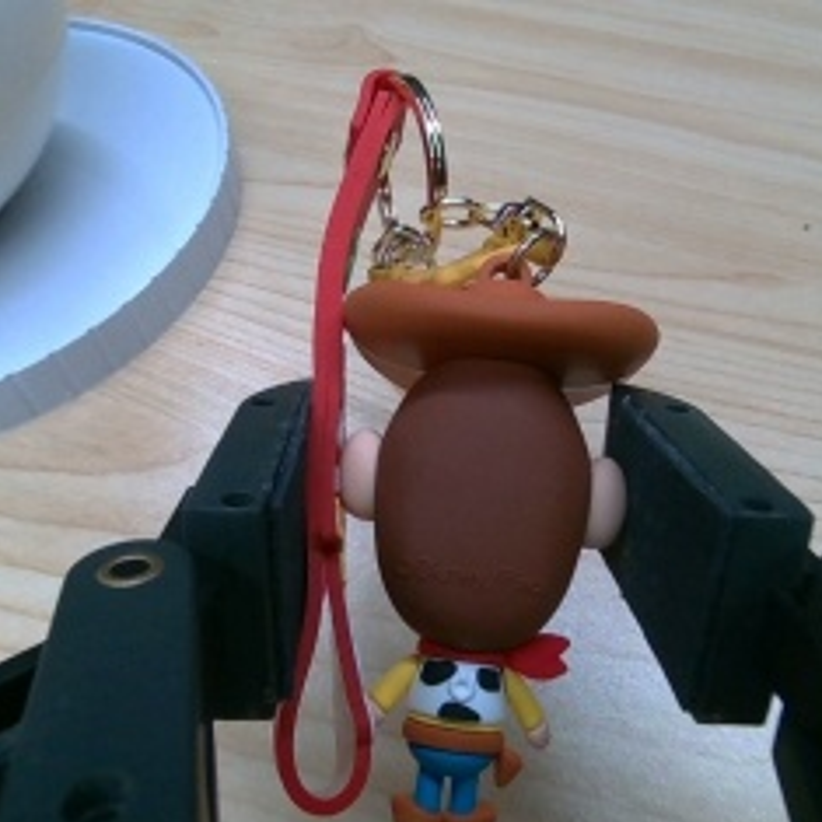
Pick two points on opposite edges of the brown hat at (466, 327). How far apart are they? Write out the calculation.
Physical size ≈ 3.6 cm
Opposite edges: (347, 318), (654, 343)
Size in the image = √((654 − 347)² + (343 − 318)²) = 308 px
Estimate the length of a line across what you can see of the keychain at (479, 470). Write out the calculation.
Physical size ≈ 3.9 cm
Opposite edges: (311, 438), (624, 499)
Size in the image = √((624 − 311)² + (499 − 438)²) = 319 px
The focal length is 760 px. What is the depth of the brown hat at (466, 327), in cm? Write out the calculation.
Depth = focal length × physical size ÷ size in the image = 760 × 3.6 ÷ 308 = 8.9 cm
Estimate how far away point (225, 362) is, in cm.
18.6
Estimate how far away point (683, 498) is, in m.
0.080
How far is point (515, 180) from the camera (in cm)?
22.1
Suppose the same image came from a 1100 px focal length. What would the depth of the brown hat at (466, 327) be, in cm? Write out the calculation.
Depth = focal length × physical size ÷ size in the image = 1100 × 3.6 ÷ 308 = 12.9 cm
